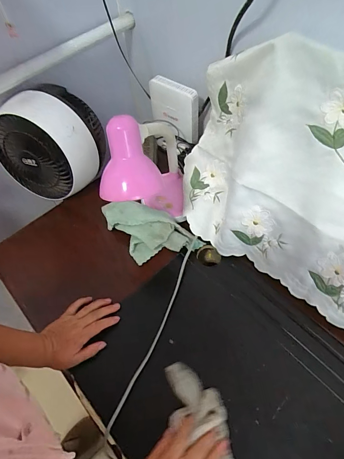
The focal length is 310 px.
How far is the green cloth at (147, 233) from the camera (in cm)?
67.5
